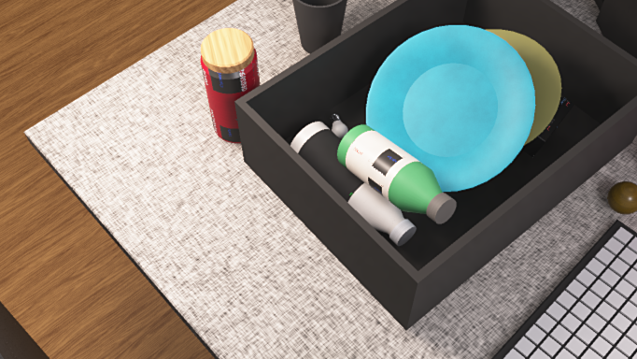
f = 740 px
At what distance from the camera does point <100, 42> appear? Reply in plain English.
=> Close to 217.6 centimeters.
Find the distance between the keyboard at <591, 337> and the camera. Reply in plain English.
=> Approximately 80.2 centimeters.
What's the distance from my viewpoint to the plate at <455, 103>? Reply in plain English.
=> That's 87.8 centimeters.
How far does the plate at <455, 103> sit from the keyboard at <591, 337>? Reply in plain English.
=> Approximately 30.0 centimeters.
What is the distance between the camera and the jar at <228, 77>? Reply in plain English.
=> Roughly 85.7 centimeters.
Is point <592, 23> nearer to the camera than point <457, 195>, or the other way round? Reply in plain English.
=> Point <457, 195> is closer.
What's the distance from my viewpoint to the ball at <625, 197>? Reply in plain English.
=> It's about 87.7 centimeters away.
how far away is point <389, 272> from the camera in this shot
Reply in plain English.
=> It's about 76.6 centimeters away.
